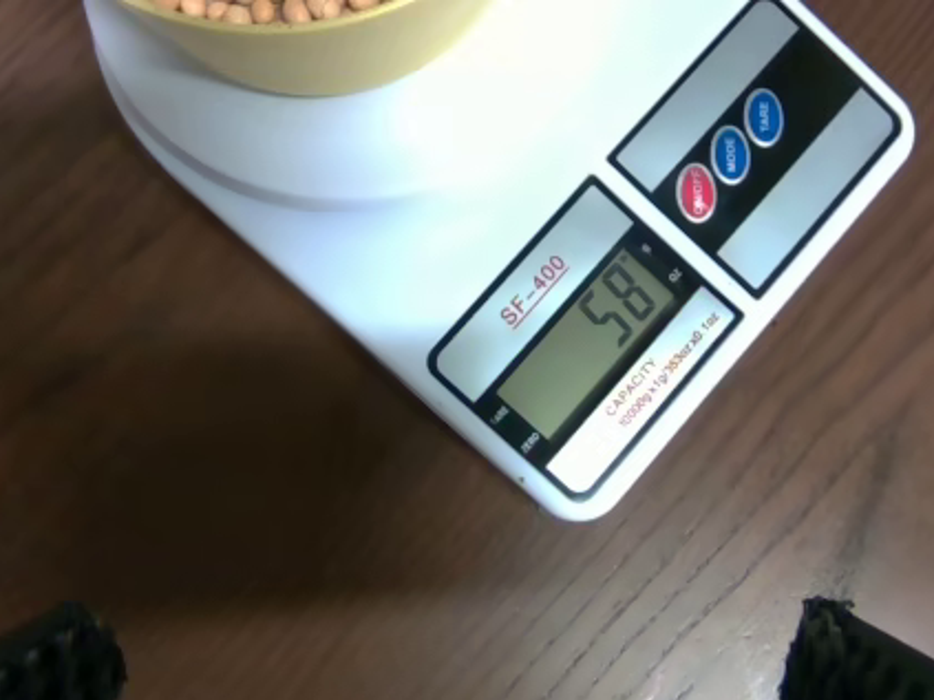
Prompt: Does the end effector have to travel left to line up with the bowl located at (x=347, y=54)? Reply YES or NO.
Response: YES

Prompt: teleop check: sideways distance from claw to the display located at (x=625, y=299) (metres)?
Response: The lateral move that lines the hand up with the display located at (x=625, y=299) is 0.044 m right.

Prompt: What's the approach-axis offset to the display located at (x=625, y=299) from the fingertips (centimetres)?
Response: The remaining forward travel before the fingers are even with the display located at (x=625, y=299) is 10.9 cm.

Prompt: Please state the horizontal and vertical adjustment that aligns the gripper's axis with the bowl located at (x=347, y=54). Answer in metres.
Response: To line the gripper up with the bowl located at (x=347, y=54) in its own frame, it should move 0.022 m left and 0.071 m up.

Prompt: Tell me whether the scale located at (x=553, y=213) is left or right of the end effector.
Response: Compared with the jaws, the scale located at (x=553, y=213) is off to the right.

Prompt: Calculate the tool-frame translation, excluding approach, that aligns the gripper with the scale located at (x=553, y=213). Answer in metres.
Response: To line the gripper up with the scale located at (x=553, y=213) in its own frame, it should move 0.025 m right and 0.033 m up.

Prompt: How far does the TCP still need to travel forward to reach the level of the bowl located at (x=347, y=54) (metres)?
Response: The bowl located at (x=347, y=54) lies ahead of the gripper tips, along the gripper axis, by 0.090 m.

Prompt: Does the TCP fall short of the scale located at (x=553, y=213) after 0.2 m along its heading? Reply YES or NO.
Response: NO

